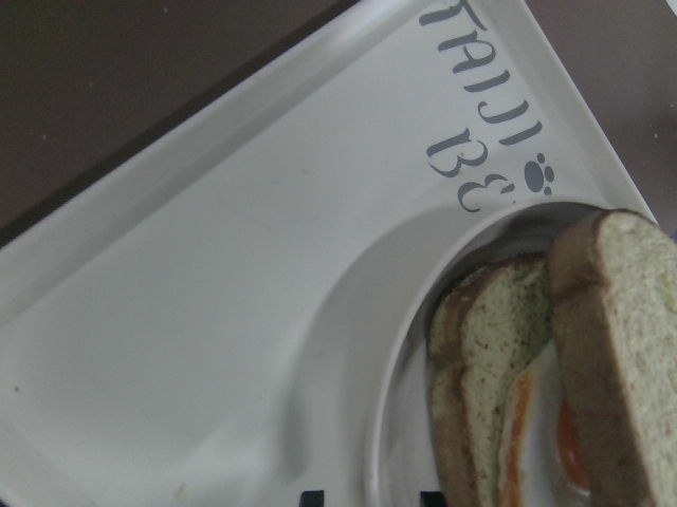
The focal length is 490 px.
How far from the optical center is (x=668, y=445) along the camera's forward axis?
160 mm

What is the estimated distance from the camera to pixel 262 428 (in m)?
0.167

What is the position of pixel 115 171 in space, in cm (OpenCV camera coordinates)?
(-6.7, -2.6, 14.8)

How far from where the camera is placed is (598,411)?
164 mm

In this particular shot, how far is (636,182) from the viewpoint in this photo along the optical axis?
10.61 inches

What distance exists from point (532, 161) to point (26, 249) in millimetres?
208

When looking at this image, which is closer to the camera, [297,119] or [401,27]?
[297,119]

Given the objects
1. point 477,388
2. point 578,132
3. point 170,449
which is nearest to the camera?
point 170,449

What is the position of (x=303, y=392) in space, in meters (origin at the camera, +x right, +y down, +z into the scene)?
(-0.013, 0.048, 0.174)

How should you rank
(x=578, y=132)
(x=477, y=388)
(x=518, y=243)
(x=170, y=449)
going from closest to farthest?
(x=170, y=449) → (x=477, y=388) → (x=518, y=243) → (x=578, y=132)

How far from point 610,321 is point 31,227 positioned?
0.607ft

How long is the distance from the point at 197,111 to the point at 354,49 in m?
0.069

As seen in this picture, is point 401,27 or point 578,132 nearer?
point 401,27

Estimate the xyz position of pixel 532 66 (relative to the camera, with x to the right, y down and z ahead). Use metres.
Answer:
(0.093, -0.091, 0.236)

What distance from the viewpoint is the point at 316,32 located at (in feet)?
0.614

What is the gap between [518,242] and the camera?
205 millimetres

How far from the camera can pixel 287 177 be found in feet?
0.586

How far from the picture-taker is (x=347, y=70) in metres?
0.193

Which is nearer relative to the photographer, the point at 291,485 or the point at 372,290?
the point at 291,485

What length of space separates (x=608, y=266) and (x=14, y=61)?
20.1 centimetres

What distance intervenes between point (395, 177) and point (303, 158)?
40 mm

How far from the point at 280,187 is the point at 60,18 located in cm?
8.6

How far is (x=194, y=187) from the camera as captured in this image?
16.4cm
